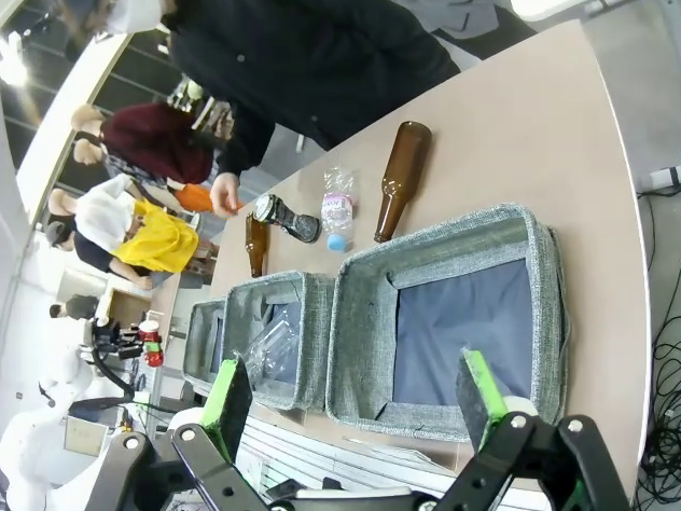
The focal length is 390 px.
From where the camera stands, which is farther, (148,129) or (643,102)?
(148,129)

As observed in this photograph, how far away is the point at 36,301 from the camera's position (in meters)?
4.014

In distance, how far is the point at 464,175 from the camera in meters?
0.523

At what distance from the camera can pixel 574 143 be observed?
1.281 ft

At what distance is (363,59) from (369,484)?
82.0cm

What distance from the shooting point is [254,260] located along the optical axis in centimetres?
94.3

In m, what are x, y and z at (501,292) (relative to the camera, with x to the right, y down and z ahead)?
(0.182, 0.041, 0.415)

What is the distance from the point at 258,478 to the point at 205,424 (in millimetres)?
1038

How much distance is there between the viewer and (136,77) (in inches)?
196.56

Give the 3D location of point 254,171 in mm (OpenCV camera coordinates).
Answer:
(-553, -541, 2451)

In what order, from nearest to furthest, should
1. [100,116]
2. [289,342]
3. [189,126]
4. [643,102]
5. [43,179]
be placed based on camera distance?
[289,342]
[643,102]
[100,116]
[189,126]
[43,179]

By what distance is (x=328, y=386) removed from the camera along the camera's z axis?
48.5 centimetres

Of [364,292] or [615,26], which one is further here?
[615,26]

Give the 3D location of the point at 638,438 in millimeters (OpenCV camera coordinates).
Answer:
(265, 160, 246)

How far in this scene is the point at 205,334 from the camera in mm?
1071

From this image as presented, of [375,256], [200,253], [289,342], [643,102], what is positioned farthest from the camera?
[200,253]

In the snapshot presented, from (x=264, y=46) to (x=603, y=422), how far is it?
762mm

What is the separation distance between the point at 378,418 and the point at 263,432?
651 millimetres

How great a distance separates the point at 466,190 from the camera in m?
0.514

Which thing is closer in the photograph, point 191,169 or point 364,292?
point 364,292

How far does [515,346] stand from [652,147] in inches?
48.99

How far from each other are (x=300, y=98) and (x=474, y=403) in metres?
0.766

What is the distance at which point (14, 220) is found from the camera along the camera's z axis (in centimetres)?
337.1
